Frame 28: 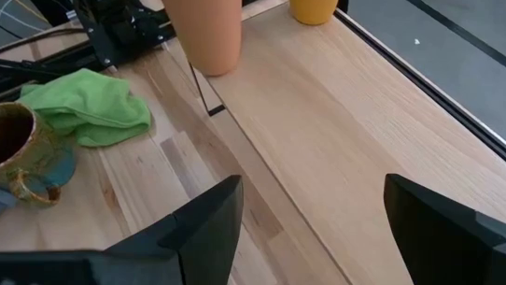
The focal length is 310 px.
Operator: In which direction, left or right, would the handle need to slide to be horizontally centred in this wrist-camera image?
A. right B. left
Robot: A. right
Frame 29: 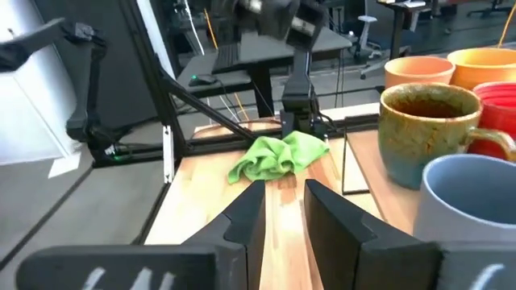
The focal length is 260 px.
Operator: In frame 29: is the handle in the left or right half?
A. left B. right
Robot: B. right
